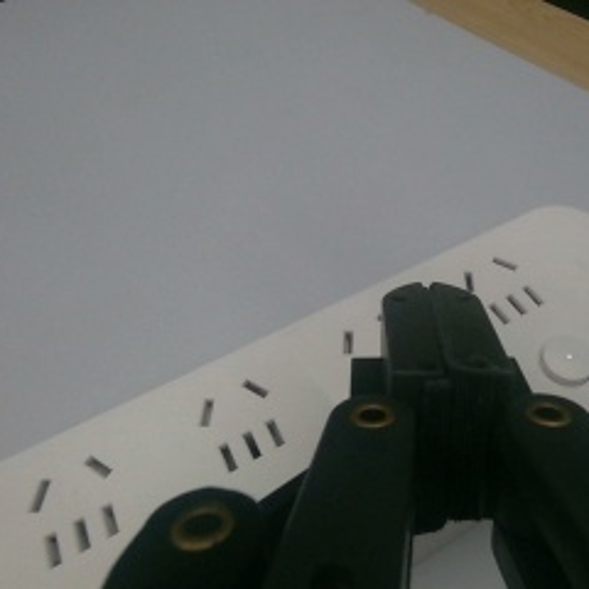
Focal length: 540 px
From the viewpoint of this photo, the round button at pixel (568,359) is six inches away.
